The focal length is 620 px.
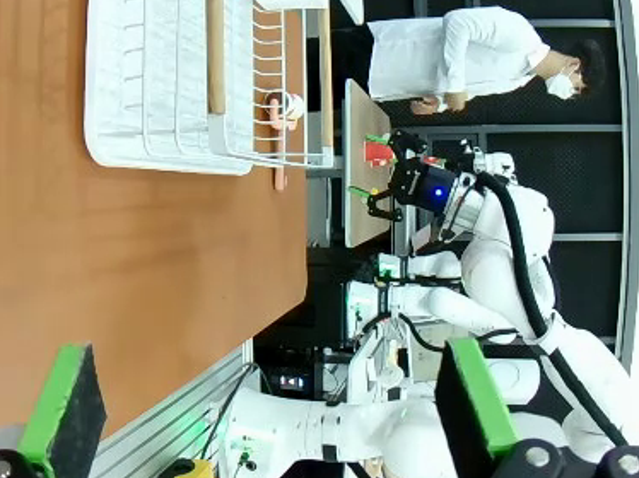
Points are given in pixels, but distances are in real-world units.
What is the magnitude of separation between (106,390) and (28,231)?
7.44 inches

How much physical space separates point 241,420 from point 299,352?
1080 mm

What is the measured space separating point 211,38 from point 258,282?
587 millimetres

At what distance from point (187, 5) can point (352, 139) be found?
141.8cm

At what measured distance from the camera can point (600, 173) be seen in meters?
4.02

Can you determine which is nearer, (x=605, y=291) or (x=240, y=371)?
(x=240, y=371)

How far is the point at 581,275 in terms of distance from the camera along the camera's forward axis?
4.13 m

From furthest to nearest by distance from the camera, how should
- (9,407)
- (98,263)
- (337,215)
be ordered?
(337,215), (98,263), (9,407)

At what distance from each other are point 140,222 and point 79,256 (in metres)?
0.12

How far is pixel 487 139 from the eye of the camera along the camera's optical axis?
419.1 centimetres

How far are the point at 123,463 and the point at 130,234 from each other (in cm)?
31.1

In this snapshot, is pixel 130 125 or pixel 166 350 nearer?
pixel 130 125

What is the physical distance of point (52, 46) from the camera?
45.8cm

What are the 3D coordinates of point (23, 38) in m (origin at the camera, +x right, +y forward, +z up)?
(-0.227, 0.421, 0.153)

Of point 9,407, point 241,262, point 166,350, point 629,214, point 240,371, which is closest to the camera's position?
point 9,407

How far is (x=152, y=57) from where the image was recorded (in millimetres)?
626

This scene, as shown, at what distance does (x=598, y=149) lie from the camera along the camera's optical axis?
4008 mm

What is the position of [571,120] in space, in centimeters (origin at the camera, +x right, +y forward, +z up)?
(177.1, 403.3, 79.3)

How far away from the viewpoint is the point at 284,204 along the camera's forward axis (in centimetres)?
113.9

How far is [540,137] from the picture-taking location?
4094 mm

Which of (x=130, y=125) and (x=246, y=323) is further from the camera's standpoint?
(x=246, y=323)

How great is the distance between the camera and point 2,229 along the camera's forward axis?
16.28 inches

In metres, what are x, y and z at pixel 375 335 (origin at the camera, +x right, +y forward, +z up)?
(0.220, 2.411, -0.379)
